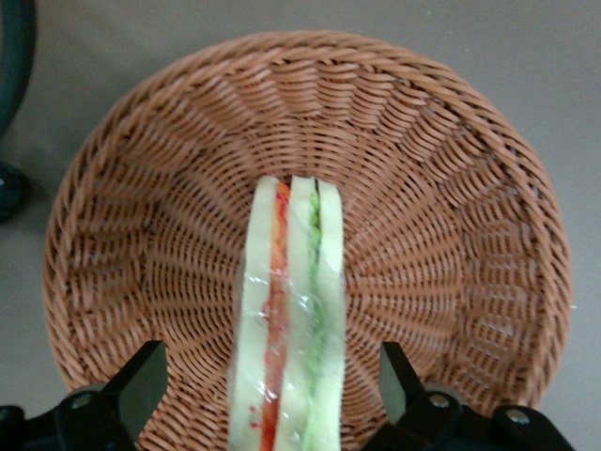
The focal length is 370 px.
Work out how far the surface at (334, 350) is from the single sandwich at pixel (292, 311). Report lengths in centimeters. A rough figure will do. 3 cm
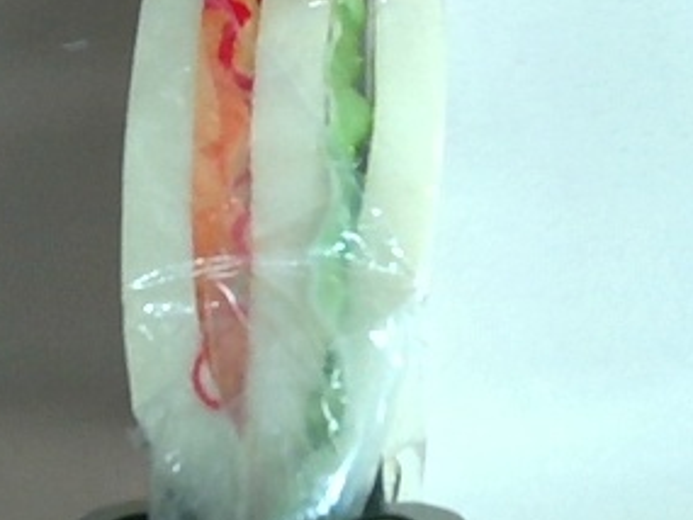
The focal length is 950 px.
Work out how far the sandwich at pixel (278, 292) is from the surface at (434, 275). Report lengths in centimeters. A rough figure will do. 19 cm
